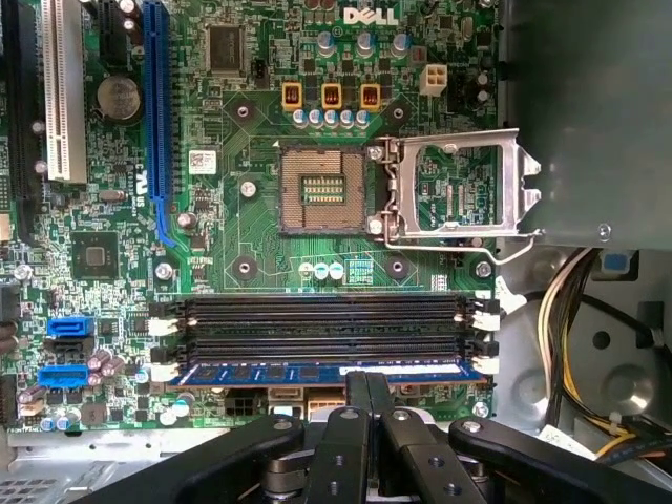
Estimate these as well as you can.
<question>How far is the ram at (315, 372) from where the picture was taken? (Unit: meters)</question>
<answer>approximately 0.185 meters</answer>
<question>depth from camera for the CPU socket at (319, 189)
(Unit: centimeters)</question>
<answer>approximately 20.2 centimeters</answer>
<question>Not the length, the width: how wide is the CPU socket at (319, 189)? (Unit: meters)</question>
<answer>approximately 0.041 meters</answer>
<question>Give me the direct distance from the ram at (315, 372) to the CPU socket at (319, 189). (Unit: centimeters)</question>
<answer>approximately 8.6 centimeters</answer>
